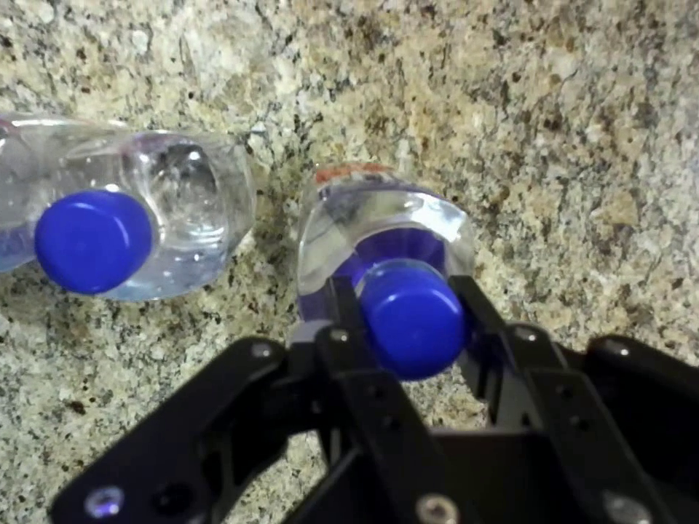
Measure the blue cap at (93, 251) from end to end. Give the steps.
Physical size ≈ 3.0 cm
Endpoints: (93, 191), (93, 293)
Apparent size = 293 - 191 = 102 px
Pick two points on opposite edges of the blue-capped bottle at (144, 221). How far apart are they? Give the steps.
Physical size ≈ 6.2 cm
Endpoints: (141, 300), (148, 132)
Apparent size = √((148 - 141)² + (300 - 132)²) = 168 px
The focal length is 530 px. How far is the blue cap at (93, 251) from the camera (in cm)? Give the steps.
Depth = focal length × physical size / apparent size = 530 × 3.0 / 102 = 15.6 cm
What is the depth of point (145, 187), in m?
0.181
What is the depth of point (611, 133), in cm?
31.9
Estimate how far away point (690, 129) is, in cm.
31.8
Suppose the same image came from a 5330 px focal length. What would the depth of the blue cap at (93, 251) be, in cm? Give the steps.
Depth = focal length × physical size / apparent size = 5330 × 3.0 / 102 = 156.8 cm
